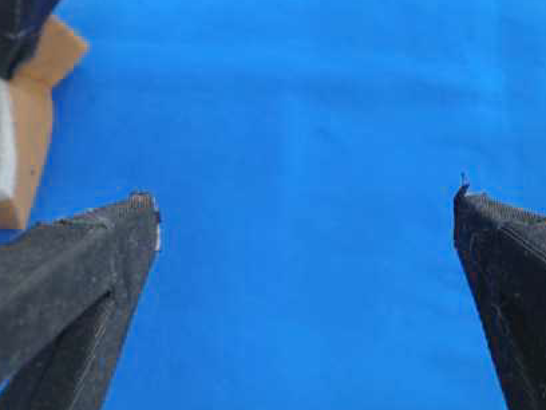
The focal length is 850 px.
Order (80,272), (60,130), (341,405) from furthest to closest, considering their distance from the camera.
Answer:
(60,130), (341,405), (80,272)

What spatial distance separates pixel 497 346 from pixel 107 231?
67 millimetres

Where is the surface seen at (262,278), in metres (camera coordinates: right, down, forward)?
(-0.004, 0.029, 0.344)

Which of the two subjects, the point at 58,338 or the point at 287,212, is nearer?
the point at 58,338

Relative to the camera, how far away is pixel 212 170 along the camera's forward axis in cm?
36.7

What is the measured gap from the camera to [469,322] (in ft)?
1.098

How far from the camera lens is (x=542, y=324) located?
11.9cm

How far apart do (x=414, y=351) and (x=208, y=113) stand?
139 mm

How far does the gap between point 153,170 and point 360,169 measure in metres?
0.089

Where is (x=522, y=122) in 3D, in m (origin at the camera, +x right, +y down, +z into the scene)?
(0.112, -0.037, 0.379)

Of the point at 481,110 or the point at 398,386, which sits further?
the point at 481,110

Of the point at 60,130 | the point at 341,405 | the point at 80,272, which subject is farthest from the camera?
the point at 60,130

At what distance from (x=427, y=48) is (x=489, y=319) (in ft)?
0.892

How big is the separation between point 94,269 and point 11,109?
21.9 centimetres

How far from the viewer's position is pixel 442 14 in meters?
0.409

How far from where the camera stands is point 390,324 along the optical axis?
33.4 centimetres

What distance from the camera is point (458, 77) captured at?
39.1 cm

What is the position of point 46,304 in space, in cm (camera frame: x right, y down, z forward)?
(-3.0, 1.3, 11.6)

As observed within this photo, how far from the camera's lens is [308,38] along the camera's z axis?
15.80 inches

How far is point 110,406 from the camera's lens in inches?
12.59

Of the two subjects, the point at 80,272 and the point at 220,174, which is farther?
the point at 220,174

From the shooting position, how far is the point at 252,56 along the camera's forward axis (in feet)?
1.298

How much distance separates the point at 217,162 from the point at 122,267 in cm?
22.4
